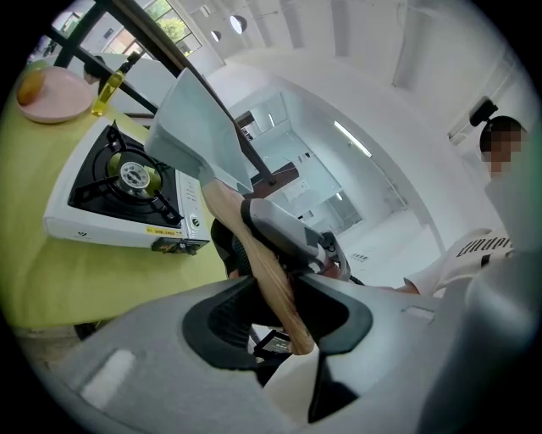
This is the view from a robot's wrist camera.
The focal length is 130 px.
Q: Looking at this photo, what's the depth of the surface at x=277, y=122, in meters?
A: 3.53
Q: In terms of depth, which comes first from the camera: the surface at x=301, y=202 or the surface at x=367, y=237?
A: surface at x=367, y=237
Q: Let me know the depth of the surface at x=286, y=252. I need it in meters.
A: 0.11
